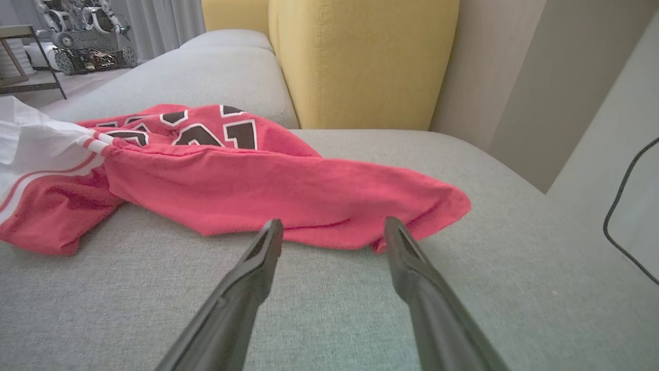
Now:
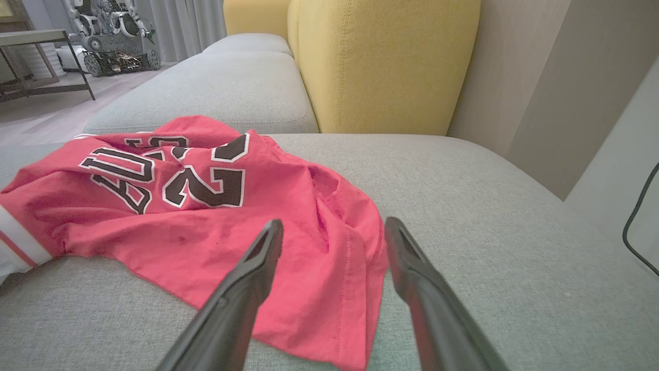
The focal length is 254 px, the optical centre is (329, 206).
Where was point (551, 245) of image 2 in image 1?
[536, 240]
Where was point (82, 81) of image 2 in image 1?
[53, 80]
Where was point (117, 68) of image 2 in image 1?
[91, 66]
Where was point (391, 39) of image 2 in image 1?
[370, 31]
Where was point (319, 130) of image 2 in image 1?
[299, 125]
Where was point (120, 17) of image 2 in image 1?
[93, 13]
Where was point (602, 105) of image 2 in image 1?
[581, 98]
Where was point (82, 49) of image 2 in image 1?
[53, 46]
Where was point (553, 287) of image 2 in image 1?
[539, 285]
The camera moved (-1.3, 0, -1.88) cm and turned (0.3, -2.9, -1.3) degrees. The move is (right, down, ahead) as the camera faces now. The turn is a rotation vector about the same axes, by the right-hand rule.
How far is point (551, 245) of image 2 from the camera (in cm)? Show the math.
In image 1: (536, 240)
Lens distortion: small
Without the rotation = (536, 240) rotated by (-0.3, 2.9, 1.3) degrees = (558, 248)
Shift in x = 558 - 551 = 7 px, too small to triangulate
Estimated depth ≈ 24.4 cm
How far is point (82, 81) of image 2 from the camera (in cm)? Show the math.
In image 1: (53, 80)
Lens distortion: too large to triangulate
Estimated depth ≈ 223.7 cm
